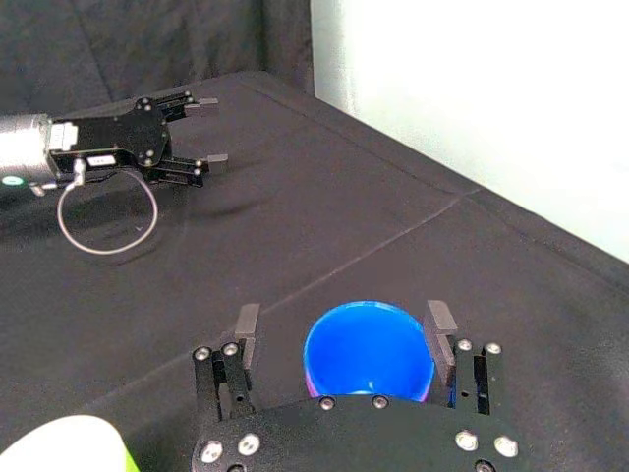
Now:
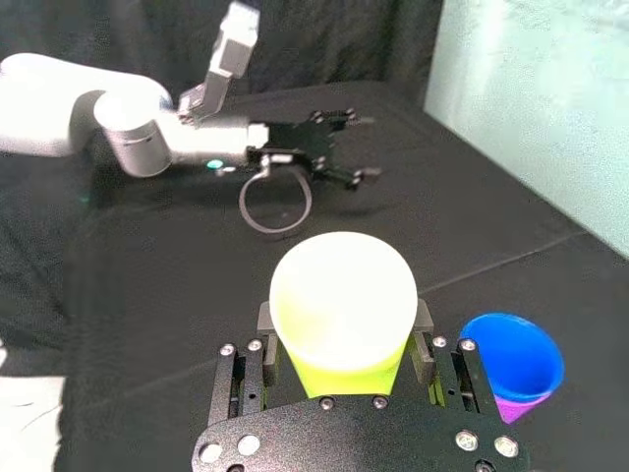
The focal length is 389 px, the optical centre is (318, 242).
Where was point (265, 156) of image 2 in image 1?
[79, 161]
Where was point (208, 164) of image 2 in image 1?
[4, 182]
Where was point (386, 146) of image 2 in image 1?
[263, 134]
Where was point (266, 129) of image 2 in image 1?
[75, 127]
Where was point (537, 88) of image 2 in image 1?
[420, 57]
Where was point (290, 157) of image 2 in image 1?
[112, 158]
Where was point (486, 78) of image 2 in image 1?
[371, 55]
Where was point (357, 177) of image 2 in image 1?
[200, 167]
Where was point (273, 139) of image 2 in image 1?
[85, 138]
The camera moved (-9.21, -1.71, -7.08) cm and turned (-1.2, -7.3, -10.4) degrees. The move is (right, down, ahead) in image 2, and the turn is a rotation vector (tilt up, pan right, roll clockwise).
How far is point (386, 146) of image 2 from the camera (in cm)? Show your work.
In image 1: (263, 134)
Lens distortion: small
Without the rotation = (263, 134) rotated by (1.2, 7.3, 10.4) degrees = (334, 122)
Disparity in x = 334 − 386 = -52 px
Pixels from centre = 334 − 318 = 16 px
Depth = (focal length × move right − pixels from centre × move ahead) / disparity = (389 × (-9.21) − 16 × (-7.08)) / (-52) = (-3582.69 − (-113.28)) / (-52) = -3469.41 / (-52) = 66.7 cm
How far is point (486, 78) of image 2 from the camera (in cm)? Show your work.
In image 1: (371, 55)
Lens distortion: small
Without the rotation = (371, 55) rotated by (1.2, 7.3, 10.4) degrees = (459, 57)
Disparity in x = 459 − 486 = -27 px
Pixels from centre = 459 − 318 = 141 px
Depth = (focal length × move right − pixels from centre × move ahead) / disparity = (389 × (-9.21) − 141 × (-7.08)) / (-27) = (-3582.69 − (-998.28)) / (-27) = -2584.41 / (-27) = 95.7 cm
